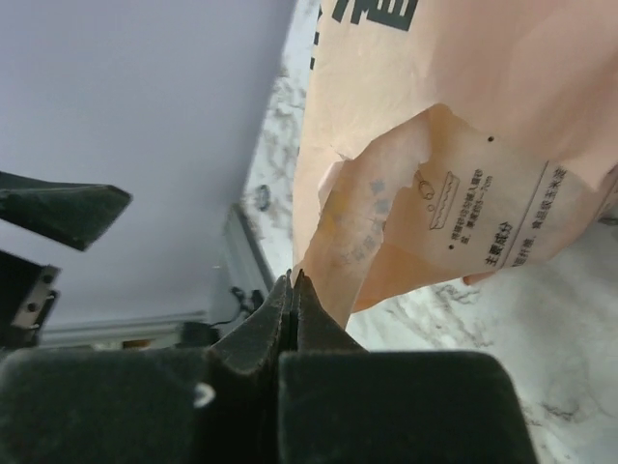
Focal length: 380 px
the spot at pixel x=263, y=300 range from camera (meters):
0.547
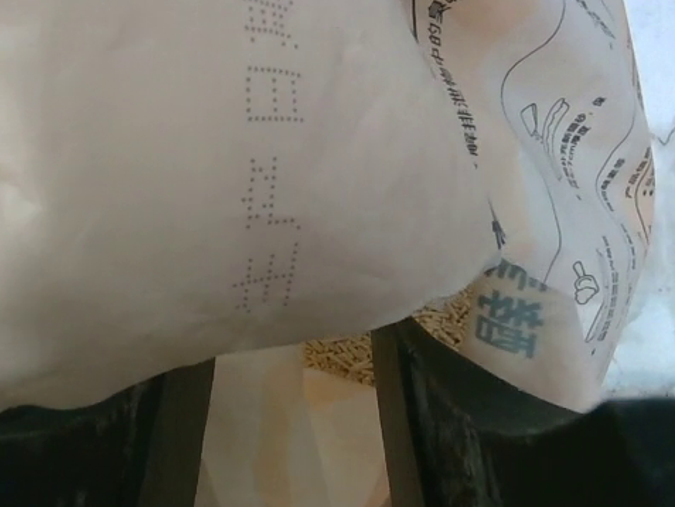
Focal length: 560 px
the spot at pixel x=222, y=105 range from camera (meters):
0.063
